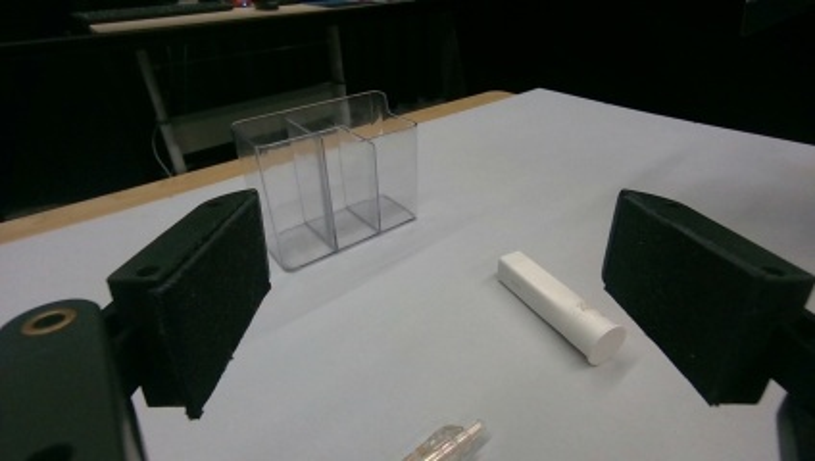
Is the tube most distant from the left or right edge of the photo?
left
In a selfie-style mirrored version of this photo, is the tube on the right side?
no
